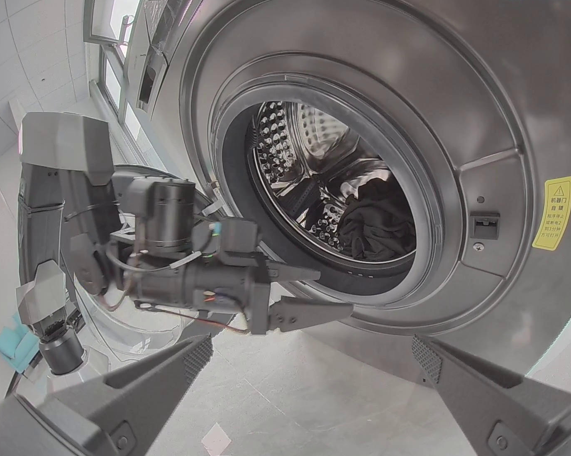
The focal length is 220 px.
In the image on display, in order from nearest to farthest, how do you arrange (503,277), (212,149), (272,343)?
(503,277) < (212,149) < (272,343)

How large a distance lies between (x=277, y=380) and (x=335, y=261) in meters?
0.440

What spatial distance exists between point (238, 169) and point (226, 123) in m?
0.106

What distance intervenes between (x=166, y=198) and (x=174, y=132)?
22.9 centimetres

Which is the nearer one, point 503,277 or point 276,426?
point 503,277

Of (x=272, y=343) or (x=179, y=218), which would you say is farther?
(x=272, y=343)

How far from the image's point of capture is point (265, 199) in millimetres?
407

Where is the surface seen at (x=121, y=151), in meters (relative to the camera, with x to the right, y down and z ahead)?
(-2.640, -1.216, 2.908)

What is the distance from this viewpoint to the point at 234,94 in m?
0.195

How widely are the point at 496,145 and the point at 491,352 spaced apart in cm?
24.8

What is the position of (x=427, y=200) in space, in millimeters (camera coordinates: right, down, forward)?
(103, -21, 137)

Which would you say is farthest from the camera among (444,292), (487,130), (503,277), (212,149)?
(212,149)

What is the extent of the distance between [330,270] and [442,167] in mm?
285

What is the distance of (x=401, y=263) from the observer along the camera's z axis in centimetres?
27.7

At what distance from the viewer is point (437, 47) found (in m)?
0.074

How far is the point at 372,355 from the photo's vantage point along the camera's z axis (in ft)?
1.344

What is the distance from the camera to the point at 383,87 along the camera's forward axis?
11.2 centimetres

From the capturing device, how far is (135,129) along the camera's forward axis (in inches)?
104.31

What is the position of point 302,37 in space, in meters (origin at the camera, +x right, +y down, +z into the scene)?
(0.009, -0.132, 0.119)

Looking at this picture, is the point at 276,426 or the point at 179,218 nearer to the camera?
the point at 179,218

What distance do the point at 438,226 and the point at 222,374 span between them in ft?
2.624

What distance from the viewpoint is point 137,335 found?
0.443 metres

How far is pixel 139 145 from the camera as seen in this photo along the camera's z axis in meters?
2.807
